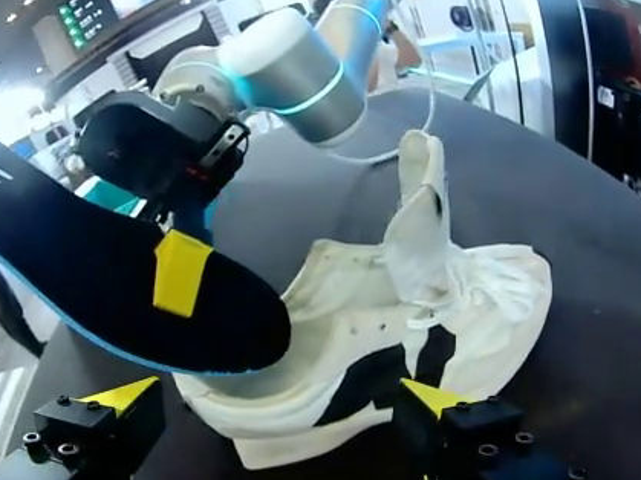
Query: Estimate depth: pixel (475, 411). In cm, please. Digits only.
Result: 6.9
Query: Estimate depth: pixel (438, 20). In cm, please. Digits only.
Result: 321.6
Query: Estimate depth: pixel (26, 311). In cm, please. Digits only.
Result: 239.9
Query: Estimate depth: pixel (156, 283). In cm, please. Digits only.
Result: 14.4
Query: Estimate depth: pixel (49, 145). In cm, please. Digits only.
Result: 434.4
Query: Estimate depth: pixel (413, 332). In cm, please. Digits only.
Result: 17.1
